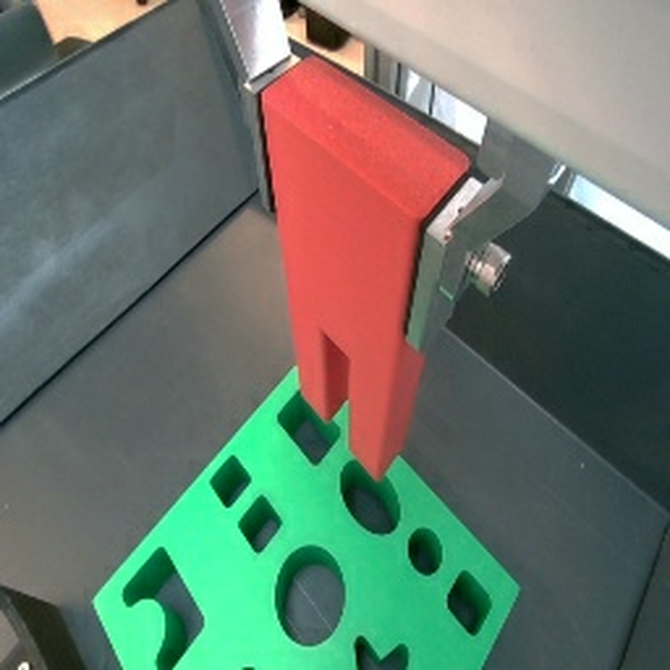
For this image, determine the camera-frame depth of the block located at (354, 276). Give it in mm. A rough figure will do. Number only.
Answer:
137
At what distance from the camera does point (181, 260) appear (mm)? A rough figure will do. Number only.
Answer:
526
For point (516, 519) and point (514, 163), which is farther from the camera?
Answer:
point (516, 519)
